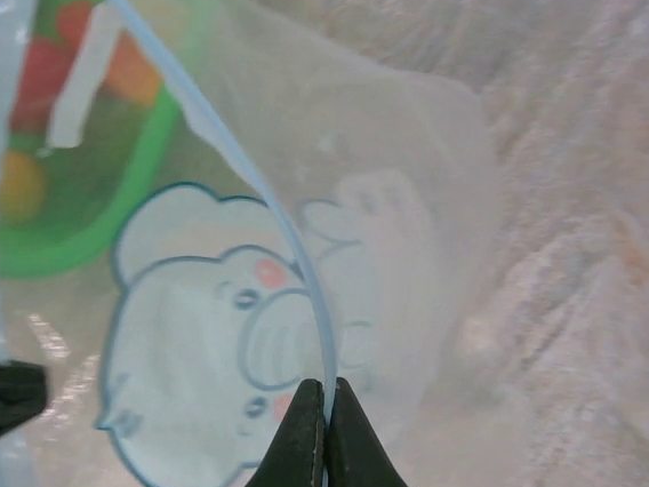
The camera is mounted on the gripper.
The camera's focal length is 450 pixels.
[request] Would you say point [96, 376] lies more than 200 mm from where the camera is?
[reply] Yes
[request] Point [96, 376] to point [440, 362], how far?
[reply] 247 mm
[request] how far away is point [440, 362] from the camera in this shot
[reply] 328 mm
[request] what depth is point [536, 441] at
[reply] 321 mm
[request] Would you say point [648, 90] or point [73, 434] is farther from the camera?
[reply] Point [648, 90]
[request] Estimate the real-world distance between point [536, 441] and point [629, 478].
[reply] 69 mm
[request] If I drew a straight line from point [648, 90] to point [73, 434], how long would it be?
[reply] 528 mm
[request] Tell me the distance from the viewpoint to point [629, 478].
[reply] 319 mm
